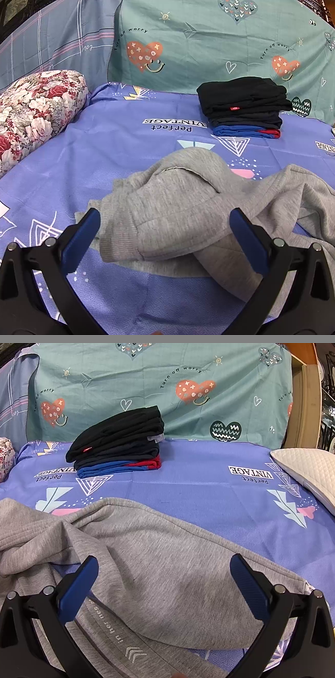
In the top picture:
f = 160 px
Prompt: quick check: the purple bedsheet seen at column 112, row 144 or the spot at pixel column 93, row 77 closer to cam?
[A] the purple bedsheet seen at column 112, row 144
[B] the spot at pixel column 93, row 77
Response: A

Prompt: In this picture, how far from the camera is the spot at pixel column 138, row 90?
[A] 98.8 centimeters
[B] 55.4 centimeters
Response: B

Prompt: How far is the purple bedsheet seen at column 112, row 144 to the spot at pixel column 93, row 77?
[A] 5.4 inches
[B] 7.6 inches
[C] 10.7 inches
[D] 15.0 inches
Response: D

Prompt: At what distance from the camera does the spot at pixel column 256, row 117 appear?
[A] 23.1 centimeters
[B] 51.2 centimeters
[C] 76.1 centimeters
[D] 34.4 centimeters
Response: D

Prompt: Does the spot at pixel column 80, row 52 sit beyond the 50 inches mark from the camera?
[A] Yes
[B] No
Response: B

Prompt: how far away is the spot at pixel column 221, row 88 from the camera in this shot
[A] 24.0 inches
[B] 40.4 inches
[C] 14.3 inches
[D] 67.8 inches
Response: C

